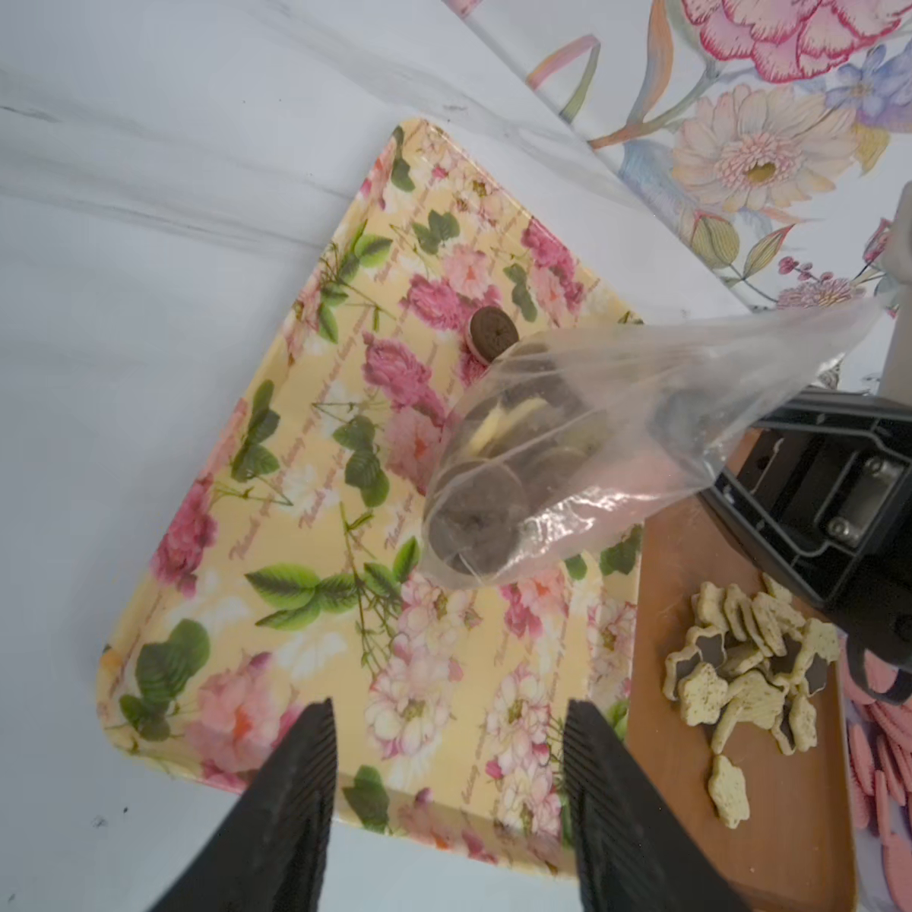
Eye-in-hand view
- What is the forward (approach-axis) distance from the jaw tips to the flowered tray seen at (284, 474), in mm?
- About 106 millimeters.
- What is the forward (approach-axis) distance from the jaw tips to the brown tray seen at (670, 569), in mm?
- About 184 millimeters.
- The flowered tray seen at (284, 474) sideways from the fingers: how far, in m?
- 0.06 meters to the left, approximately.
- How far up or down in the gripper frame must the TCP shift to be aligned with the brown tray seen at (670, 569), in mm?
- You'd move 116 millimeters down.
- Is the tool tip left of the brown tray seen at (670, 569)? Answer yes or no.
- yes
